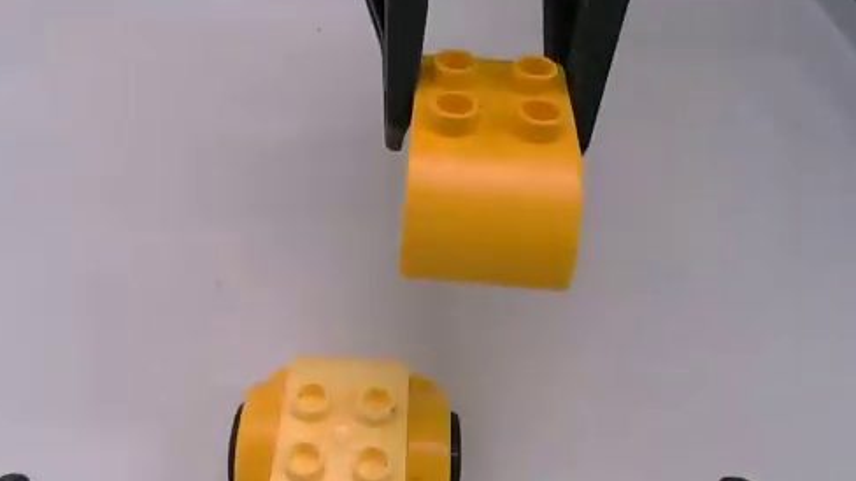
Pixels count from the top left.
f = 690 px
(1) Determine the physical width of the yellow studded block near (495, 162). Reply in plain English.
Solution: The true width of the yellow studded block near (495, 162) is 3.0 cm.
(2) Tell me the distance from the viewpoint to the yellow studded block near (495, 162). Reply in plain English.
Solution: In this image, the depth of the yellow studded block near (495, 162) is roughly 12.1 cm.
